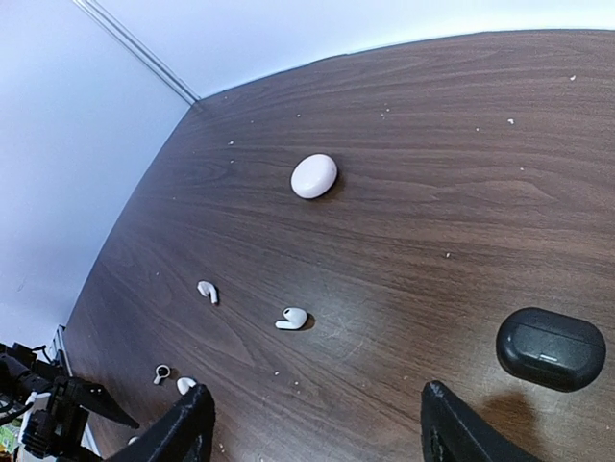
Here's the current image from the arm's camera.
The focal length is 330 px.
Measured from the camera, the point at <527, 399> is 140 millimetres away.
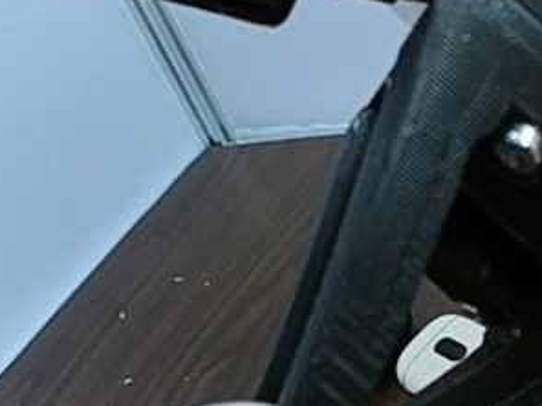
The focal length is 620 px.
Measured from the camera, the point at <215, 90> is 759 millimetres away.
